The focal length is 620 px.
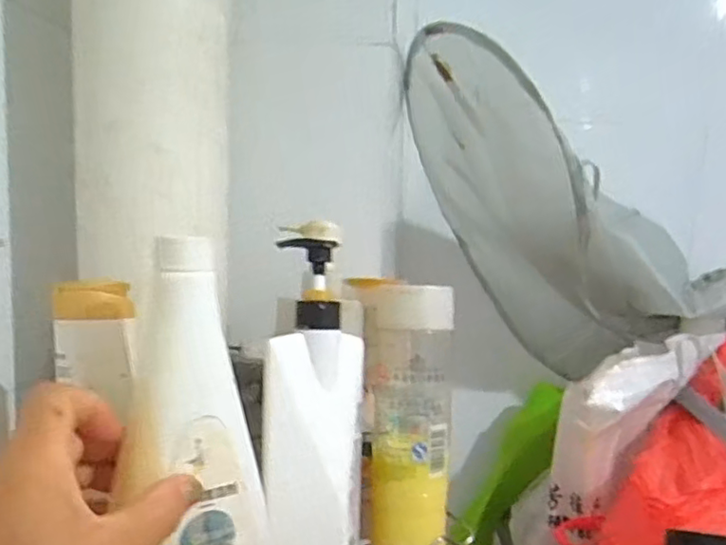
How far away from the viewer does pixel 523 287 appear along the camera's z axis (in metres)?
0.740

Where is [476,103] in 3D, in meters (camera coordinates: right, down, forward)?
(0.113, -0.162, 0.631)

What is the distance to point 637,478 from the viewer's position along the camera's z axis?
48.0 centimetres

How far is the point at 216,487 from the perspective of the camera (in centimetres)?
32.4

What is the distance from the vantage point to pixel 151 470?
0.312 metres

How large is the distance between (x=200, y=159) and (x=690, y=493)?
45.0 centimetres

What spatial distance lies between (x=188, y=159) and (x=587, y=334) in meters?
0.505

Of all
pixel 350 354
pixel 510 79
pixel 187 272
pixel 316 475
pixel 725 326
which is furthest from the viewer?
pixel 725 326

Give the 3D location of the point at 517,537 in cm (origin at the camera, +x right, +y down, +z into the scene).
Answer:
(17.7, 30.3, 67.2)

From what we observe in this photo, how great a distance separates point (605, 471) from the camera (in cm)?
56.4

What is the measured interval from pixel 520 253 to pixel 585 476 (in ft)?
0.831

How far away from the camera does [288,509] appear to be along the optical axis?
36.7cm

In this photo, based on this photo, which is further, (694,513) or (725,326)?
(725,326)

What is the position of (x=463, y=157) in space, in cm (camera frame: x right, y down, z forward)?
(10.8, -12.0, 67.8)

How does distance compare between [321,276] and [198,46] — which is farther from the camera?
[198,46]

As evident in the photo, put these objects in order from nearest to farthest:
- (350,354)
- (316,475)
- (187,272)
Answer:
(187,272) < (316,475) < (350,354)

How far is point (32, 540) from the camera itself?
0.810ft

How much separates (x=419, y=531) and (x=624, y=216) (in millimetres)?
398

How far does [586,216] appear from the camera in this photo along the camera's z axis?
595 millimetres

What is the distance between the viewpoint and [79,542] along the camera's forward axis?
0.255 m

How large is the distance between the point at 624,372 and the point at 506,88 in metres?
0.287

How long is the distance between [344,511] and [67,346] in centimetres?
19.9
